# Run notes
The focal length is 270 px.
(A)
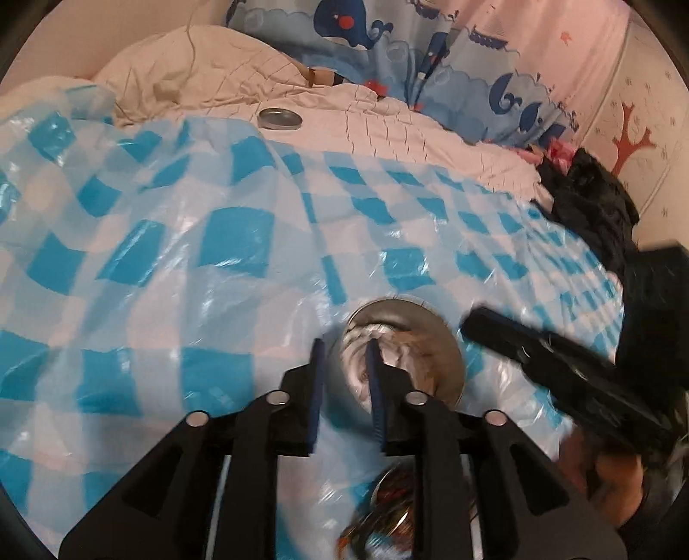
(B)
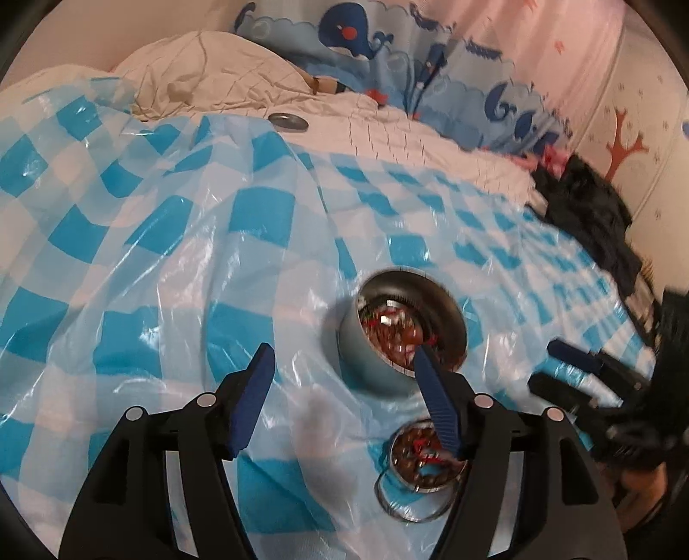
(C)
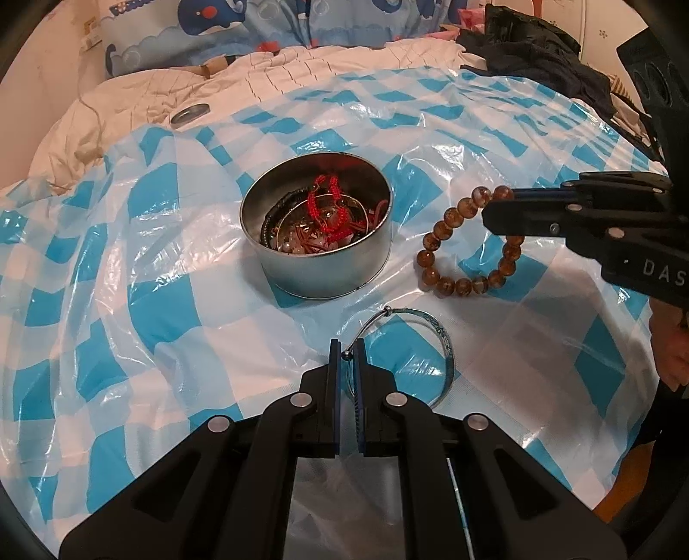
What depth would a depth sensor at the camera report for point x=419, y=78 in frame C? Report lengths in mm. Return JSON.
{"answer_mm": 408}

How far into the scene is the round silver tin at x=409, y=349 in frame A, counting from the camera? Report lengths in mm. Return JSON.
{"answer_mm": 218}

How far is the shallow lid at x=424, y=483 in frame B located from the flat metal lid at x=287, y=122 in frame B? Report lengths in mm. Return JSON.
{"answer_mm": 685}

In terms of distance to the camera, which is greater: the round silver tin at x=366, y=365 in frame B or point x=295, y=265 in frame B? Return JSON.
{"answer": "point x=295, y=265 in frame B"}

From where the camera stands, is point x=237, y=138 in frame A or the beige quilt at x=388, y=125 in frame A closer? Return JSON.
{"answer": "point x=237, y=138 in frame A"}

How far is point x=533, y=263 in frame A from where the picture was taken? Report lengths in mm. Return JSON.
{"answer_mm": 372}

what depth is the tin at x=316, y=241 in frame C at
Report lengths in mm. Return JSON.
{"answer_mm": 171}

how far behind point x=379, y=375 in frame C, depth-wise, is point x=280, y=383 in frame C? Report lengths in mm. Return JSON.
{"answer_mm": 38}

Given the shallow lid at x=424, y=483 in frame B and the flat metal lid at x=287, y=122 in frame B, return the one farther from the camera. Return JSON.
{"answer": "flat metal lid"}

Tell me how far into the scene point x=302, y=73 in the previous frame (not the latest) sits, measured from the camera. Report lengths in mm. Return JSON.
{"answer_mm": 727}

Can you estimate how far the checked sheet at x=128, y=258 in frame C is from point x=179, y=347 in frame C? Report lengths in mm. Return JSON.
{"answer_mm": 88}

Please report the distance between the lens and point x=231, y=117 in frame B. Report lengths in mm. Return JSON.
{"answer_mm": 283}

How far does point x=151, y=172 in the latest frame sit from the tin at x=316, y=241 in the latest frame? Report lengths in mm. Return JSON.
{"answer_mm": 178}

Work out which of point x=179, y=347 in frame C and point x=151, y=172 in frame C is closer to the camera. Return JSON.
{"answer": "point x=179, y=347 in frame C"}

